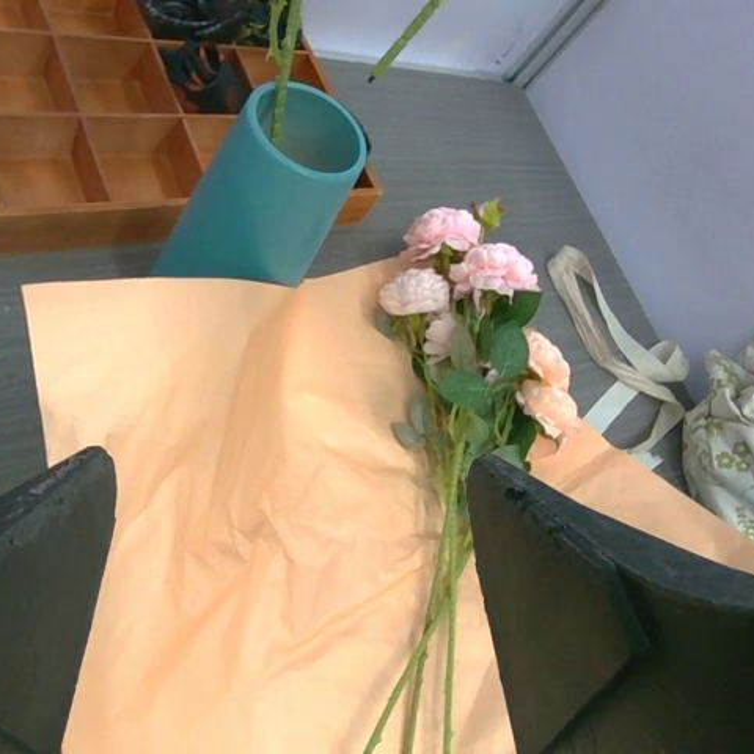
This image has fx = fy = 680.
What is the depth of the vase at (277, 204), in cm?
38.0
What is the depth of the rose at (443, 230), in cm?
59.3
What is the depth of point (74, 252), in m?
0.515
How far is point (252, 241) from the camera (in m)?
0.385
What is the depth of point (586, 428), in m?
0.644
